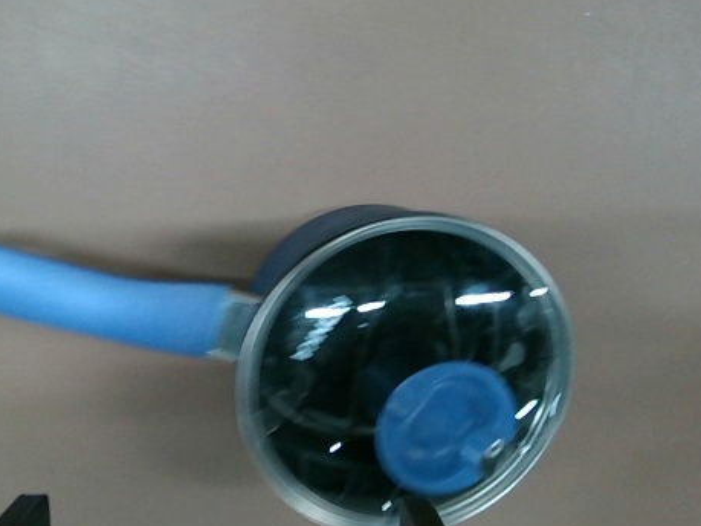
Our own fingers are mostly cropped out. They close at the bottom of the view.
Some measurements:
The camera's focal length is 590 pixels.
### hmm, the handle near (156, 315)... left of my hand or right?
left

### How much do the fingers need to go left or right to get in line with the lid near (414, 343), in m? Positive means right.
0.086

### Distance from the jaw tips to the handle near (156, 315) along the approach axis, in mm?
118

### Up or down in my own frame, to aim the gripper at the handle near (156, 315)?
up

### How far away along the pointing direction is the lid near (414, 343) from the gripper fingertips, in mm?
136

